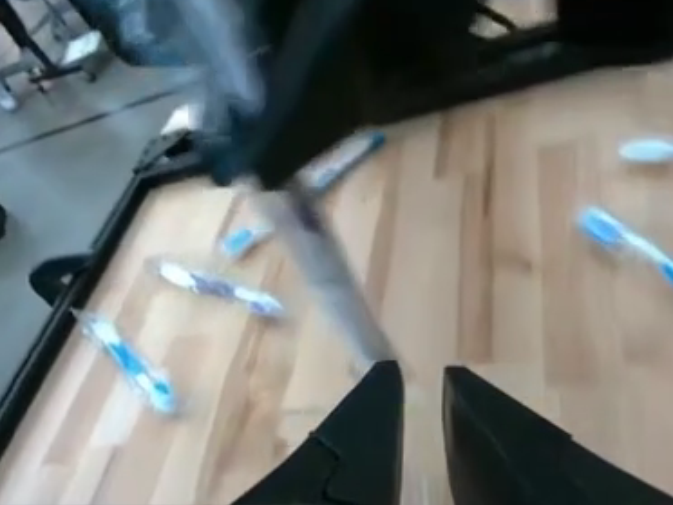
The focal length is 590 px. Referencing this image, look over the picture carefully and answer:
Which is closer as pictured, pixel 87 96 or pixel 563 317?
pixel 563 317

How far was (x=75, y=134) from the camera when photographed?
3.82 meters

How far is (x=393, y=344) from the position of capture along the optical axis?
0.39 metres

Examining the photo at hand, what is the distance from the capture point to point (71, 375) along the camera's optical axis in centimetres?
53.4

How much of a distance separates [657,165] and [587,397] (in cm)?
18.5

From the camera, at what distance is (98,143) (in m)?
3.56

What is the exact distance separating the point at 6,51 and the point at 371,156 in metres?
5.11

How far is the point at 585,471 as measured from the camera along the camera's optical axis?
0.06 m

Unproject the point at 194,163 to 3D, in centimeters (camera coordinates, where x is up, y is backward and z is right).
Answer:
(9.9, -67.6, -15.9)

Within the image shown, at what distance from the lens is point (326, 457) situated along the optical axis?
0.07 metres

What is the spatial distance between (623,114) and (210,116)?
0.41 meters

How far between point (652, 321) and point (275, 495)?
0.32 metres

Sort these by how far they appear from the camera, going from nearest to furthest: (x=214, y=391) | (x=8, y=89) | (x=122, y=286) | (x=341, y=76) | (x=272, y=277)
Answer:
(x=341, y=76) → (x=214, y=391) → (x=272, y=277) → (x=122, y=286) → (x=8, y=89)

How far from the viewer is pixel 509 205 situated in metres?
0.44

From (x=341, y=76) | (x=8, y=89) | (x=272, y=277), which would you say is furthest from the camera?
(x=8, y=89)

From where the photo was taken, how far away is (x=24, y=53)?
4738 millimetres

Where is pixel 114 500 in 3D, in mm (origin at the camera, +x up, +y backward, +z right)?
(-175, -410, -156)

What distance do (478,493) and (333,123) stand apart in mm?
85

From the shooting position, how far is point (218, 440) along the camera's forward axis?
40.6 cm

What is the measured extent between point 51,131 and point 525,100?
13.651 feet

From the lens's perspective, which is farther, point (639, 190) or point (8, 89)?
point (8, 89)

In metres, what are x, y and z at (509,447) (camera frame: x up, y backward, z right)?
(-0.024, -0.071, 0.022)

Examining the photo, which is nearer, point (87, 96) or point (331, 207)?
point (331, 207)
